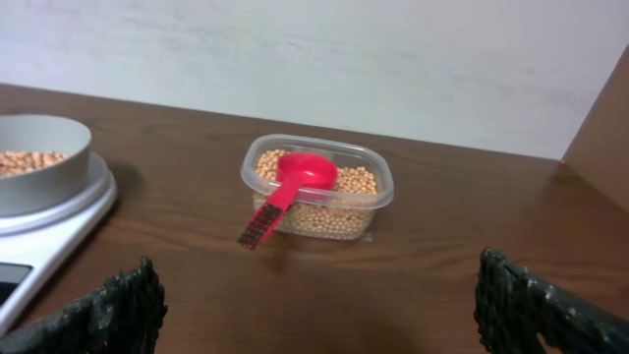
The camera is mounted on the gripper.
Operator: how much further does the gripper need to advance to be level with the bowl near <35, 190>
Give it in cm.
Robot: 15.1 centimetres.
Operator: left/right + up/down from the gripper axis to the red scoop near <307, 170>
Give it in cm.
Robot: Left 0.6 centimetres and down 7.0 centimetres.
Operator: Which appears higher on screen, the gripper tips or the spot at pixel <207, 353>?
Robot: The gripper tips.
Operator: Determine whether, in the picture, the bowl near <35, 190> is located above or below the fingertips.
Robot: Above.
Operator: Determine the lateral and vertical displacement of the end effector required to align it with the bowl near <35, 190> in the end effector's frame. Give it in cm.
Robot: Left 22.1 centimetres and down 4.5 centimetres.
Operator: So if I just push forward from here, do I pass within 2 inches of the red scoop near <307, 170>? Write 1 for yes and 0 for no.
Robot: 0
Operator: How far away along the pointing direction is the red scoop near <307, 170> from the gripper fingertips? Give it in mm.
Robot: 249 millimetres.
